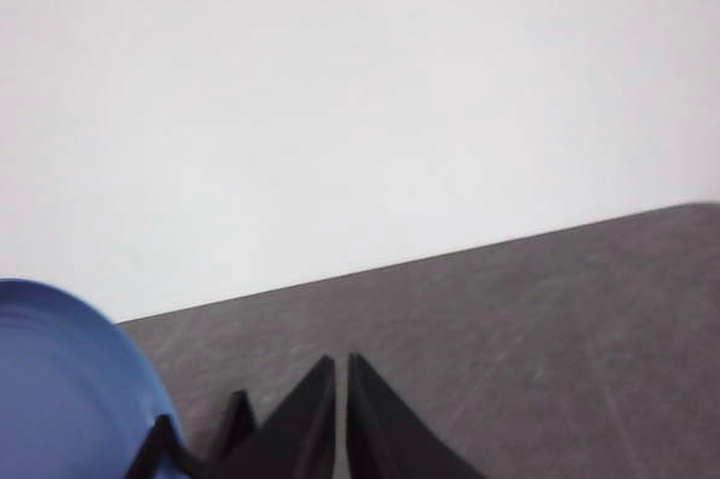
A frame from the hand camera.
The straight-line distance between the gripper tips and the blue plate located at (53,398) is 27.9 cm.
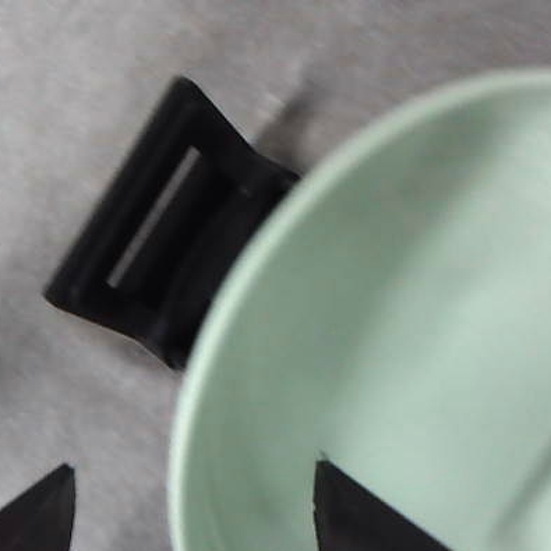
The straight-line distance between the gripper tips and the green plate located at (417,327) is 10.9 cm.
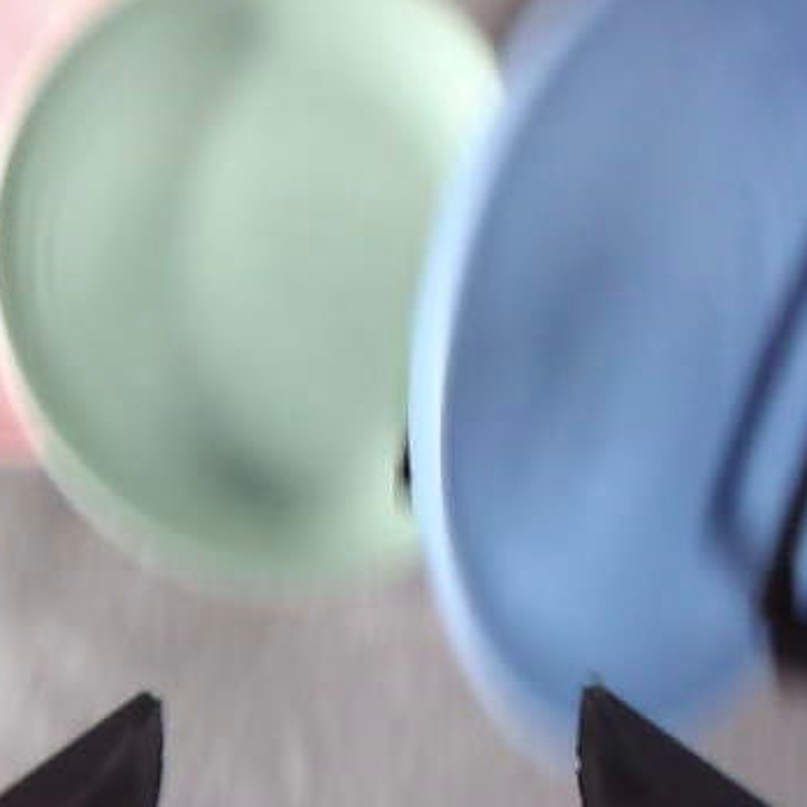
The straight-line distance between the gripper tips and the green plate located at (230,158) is 26.4 cm.
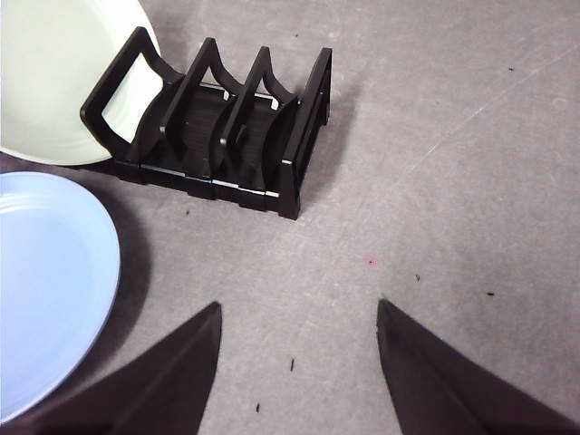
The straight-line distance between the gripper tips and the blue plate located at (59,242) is 27.9 cm.
